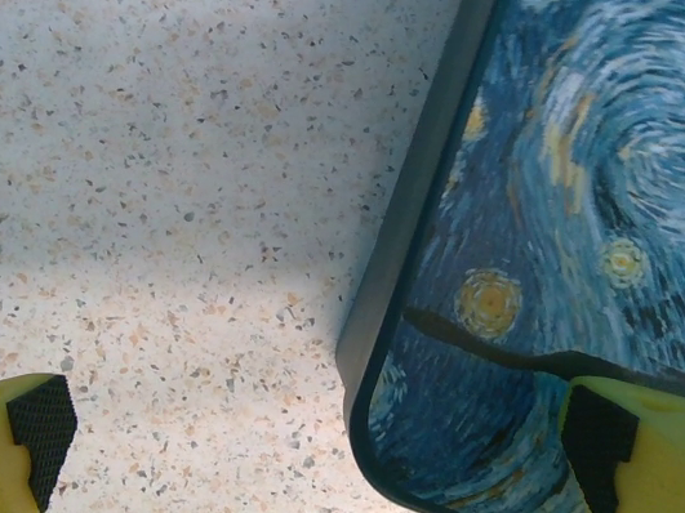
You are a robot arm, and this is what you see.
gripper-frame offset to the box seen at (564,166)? 48 mm right, 38 mm up, 23 mm forward.
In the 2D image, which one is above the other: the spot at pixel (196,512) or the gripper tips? The gripper tips.
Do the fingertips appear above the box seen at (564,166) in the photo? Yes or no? No.
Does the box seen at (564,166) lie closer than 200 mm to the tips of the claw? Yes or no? Yes.
